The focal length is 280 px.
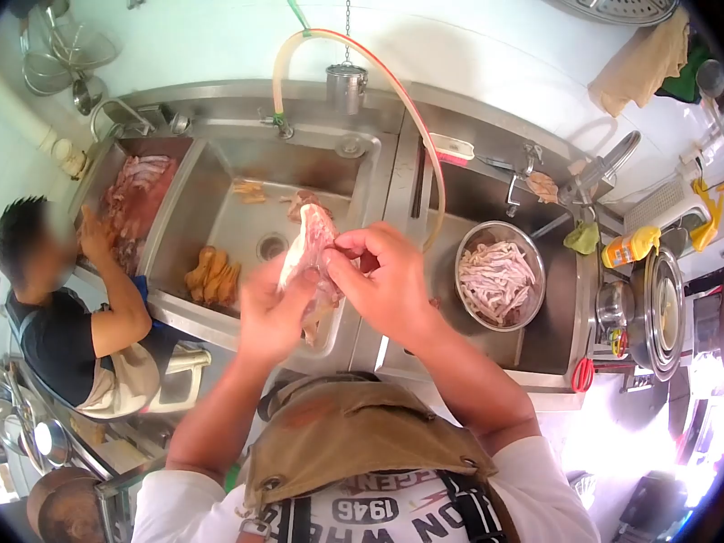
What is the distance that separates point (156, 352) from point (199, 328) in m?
0.52

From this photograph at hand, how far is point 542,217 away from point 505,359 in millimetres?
541

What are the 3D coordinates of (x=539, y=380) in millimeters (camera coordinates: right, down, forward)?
(478, 291, 592)

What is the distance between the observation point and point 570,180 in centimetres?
62.6

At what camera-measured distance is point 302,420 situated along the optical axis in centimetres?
29.3

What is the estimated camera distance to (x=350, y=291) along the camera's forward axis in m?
0.26

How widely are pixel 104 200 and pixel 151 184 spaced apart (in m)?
0.27

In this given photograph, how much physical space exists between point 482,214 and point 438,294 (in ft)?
1.09

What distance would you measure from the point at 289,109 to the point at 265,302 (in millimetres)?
835

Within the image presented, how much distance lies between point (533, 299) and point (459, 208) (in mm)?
440

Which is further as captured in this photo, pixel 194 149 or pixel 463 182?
pixel 463 182

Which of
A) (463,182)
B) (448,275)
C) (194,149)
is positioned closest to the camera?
(194,149)

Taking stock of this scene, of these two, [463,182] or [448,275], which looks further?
[448,275]

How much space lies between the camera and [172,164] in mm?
858

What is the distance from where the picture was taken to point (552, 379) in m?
0.60

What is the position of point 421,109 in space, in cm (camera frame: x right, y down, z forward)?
(19.3, -50.0, 74.7)

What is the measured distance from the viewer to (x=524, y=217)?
0.90 m

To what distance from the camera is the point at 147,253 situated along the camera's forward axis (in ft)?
2.01

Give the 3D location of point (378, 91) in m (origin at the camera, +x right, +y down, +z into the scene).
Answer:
(0.052, -0.493, 0.651)

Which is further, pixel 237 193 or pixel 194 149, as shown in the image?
pixel 237 193

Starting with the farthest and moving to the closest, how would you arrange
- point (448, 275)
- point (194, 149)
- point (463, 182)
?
point (448, 275) → point (463, 182) → point (194, 149)

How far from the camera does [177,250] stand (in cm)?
72.2

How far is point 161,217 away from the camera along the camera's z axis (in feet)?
2.11
